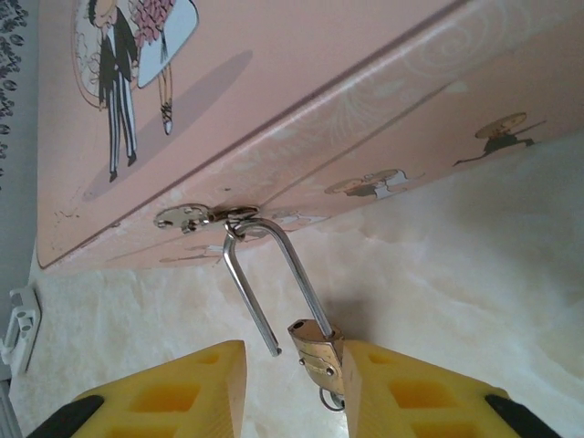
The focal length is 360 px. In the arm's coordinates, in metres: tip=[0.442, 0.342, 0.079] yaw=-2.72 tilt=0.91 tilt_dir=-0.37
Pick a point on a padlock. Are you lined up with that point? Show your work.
Padlock: pixel (317, 349)
Spot straight below the gripper: (404, 329)
Gap right in the picture ~ -0.025 m
Gap up in the picture ~ -0.007 m
Picture right, in the arm's axes = (cos(yaw), sin(yaw)) = (cos(-2.72), sin(-2.72)) = (-0.912, -0.409)
Picture up, in the arm's axes = (-sin(yaw), cos(yaw)) = (0.409, -0.912)
Move = gap right * picture right + gap up * picture up = -0.025 * (-0.912, -0.409) + (-0.007) * (0.409, -0.912) = (0.020, 0.017) m
New position = tip + move = (0.442, 0.342) + (0.020, 0.017) = (0.462, 0.359) m
Distance to move = sqrt(0.020**2 + 0.017**2) = 0.026 m
Lined up (within 0.02 m)? 0.026 >= 0.02, so no
